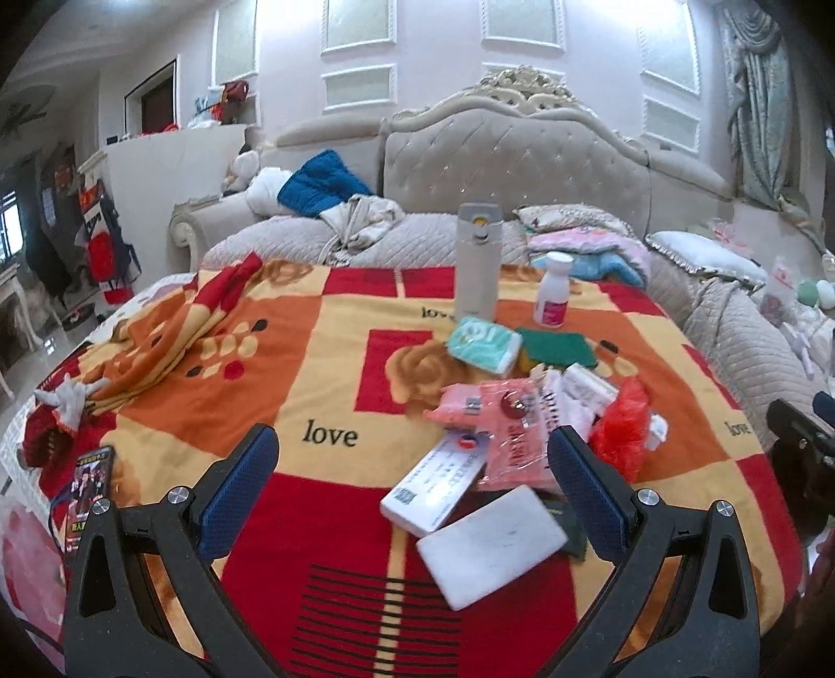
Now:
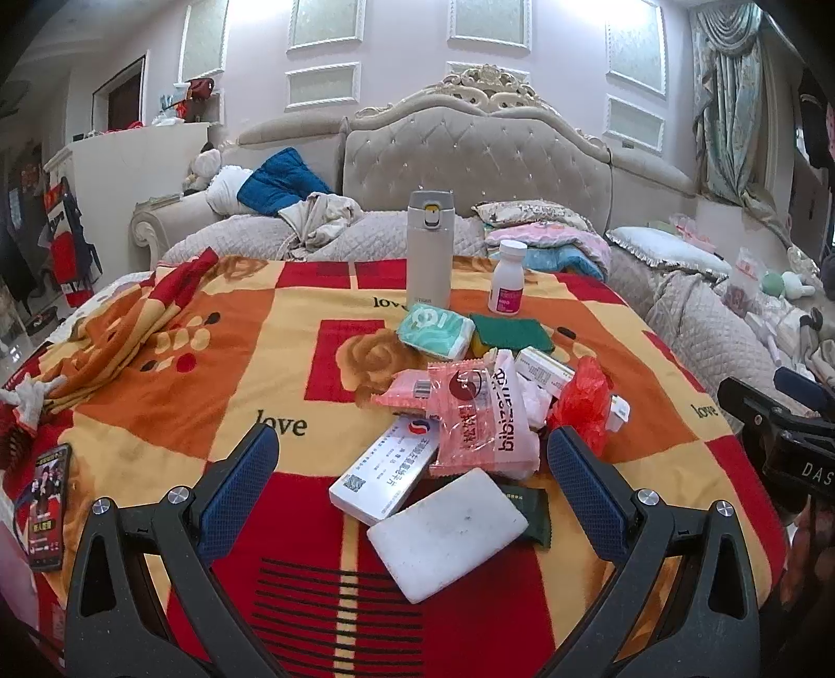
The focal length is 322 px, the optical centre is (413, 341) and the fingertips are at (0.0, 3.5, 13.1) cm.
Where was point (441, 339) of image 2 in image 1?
[489, 353]
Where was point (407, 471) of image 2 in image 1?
[456, 486]
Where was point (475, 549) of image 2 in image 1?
[516, 561]
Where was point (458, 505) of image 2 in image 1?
[503, 519]
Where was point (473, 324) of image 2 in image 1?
[521, 338]
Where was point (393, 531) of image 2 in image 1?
[441, 542]
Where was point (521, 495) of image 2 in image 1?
[561, 510]
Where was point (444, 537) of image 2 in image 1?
[488, 550]
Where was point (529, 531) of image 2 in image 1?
[567, 545]
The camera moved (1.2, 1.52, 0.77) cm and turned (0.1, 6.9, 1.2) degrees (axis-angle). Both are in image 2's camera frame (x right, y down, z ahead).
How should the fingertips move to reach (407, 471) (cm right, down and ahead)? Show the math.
Same point in image 1: (456, 486)
Lens distortion: too large to triangulate
Depth ≈ 22.1 cm
Right of the camera ≈ -0.4 cm
Down from the camera ≈ 9.5 cm
From the fingertips = (right, down, depth) − fingertips = (-0.4, 9.5, 22.1) − (0.0, 3.5, 13.1) = (-0.4, 6.0, 9.0) cm
Is that point where the fingertips would close? no
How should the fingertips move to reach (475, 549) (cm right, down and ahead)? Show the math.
Same point in image 1: (516, 561)
Lens distortion: too large to triangulate
Depth ≈ 15.7 cm
Right of the camera ≈ 3.6 cm
Down from the camera ≈ 12.2 cm
From the fingertips = (right, down, depth) − fingertips = (3.6, 12.2, 15.7) − (0.0, 3.5, 13.1) = (3.6, 8.7, 2.6) cm
Is that point where the fingertips would close? no
